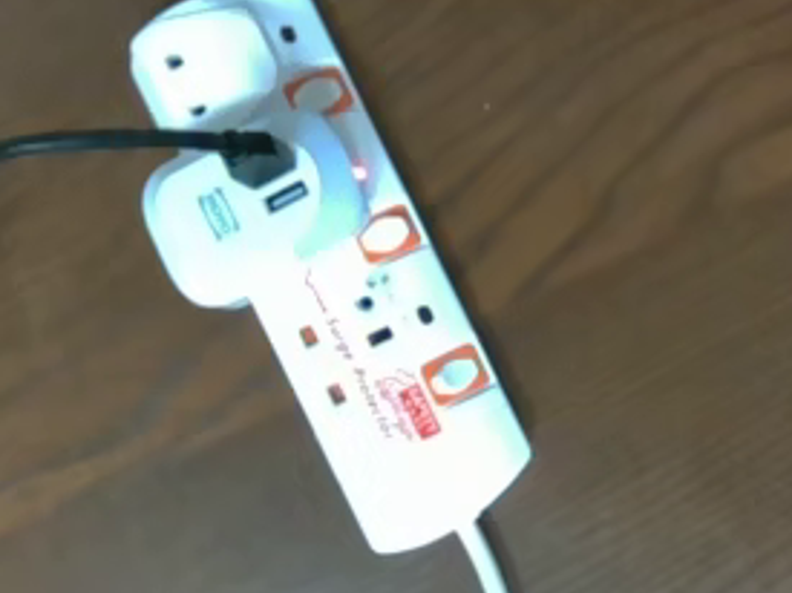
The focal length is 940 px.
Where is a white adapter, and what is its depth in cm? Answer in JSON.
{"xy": [300, 243], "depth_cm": 29.3}
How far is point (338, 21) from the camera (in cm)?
34.6
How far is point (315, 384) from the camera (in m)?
0.324
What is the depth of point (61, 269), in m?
0.357
